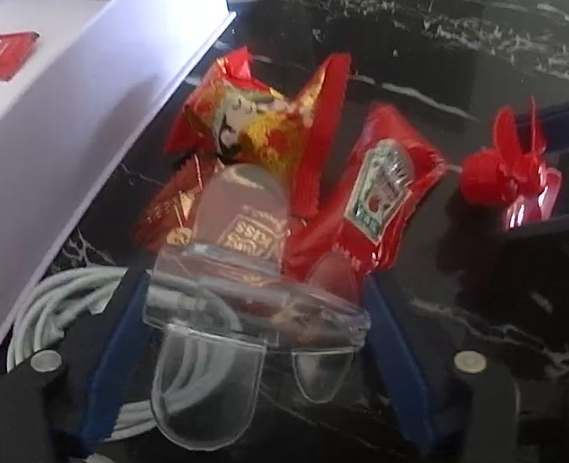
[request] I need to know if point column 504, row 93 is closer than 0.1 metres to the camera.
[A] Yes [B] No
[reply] [B] No
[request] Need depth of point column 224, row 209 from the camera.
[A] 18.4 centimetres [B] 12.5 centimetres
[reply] [B] 12.5 centimetres
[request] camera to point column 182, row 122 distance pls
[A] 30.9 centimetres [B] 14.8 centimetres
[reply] [B] 14.8 centimetres
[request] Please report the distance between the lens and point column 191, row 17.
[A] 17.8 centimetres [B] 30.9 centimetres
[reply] [A] 17.8 centimetres
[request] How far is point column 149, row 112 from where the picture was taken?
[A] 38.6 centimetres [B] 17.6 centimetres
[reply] [B] 17.6 centimetres
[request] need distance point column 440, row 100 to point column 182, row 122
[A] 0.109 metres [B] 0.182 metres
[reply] [A] 0.109 metres
